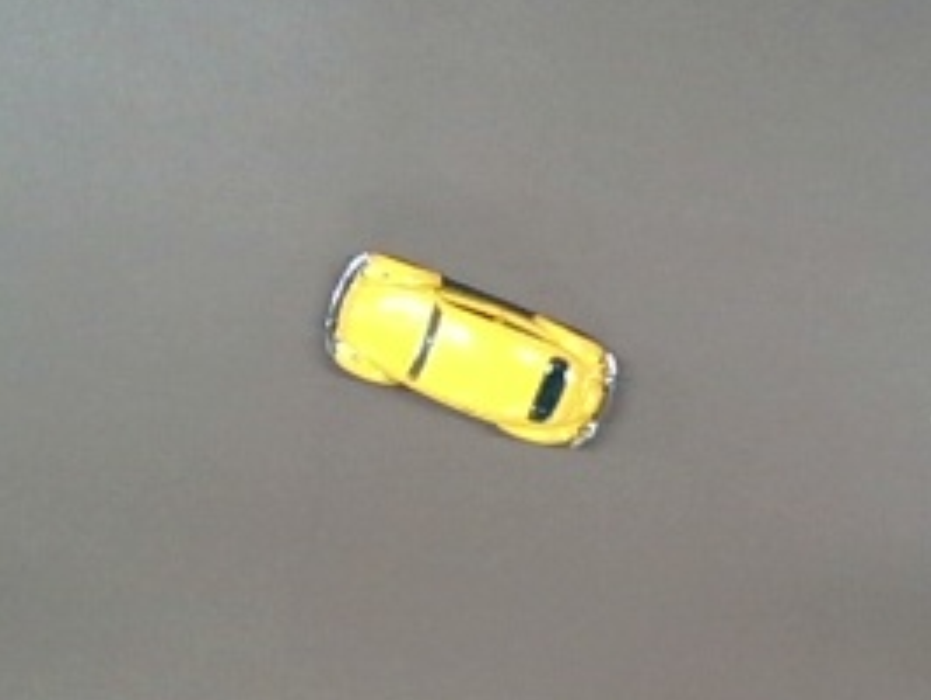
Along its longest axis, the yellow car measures eleven centimetres.
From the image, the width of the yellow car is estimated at five centimetres.
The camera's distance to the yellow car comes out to fifty-one centimetres.
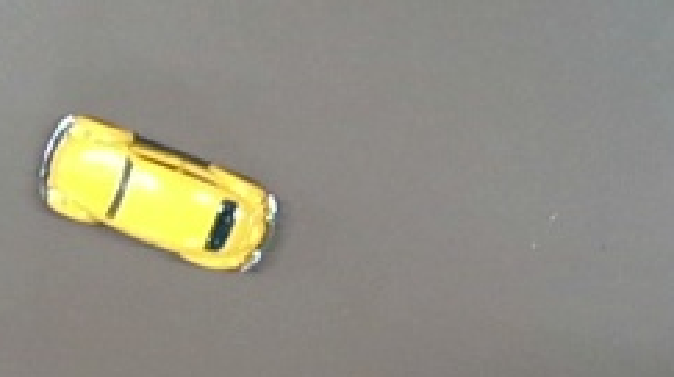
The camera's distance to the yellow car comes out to forty-nine centimetres.
